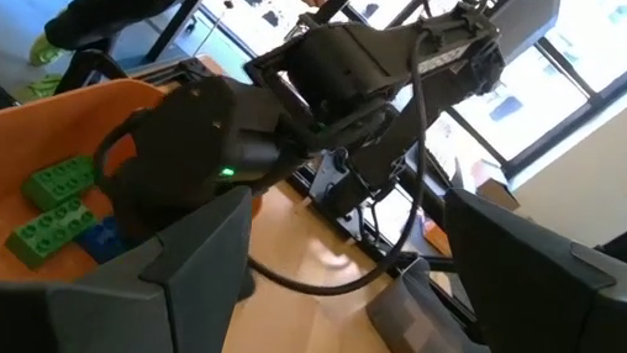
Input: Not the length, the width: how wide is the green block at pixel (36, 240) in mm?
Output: 30 millimetres
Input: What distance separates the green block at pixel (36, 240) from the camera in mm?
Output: 309 millimetres
